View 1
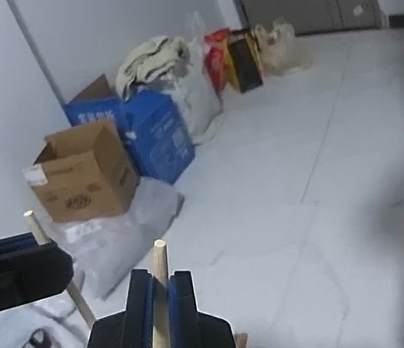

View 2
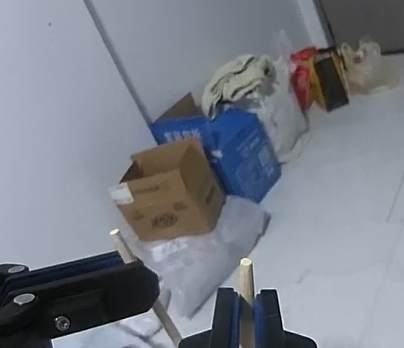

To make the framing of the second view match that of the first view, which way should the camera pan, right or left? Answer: right
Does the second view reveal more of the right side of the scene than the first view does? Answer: no
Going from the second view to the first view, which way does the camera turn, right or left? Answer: right
